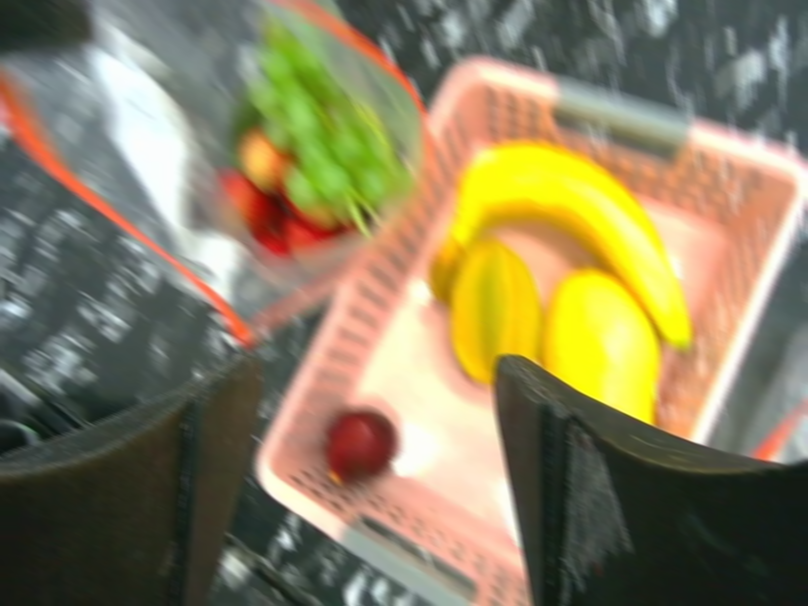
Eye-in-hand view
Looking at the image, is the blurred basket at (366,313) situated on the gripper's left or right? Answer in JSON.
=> {"estimate": "left"}
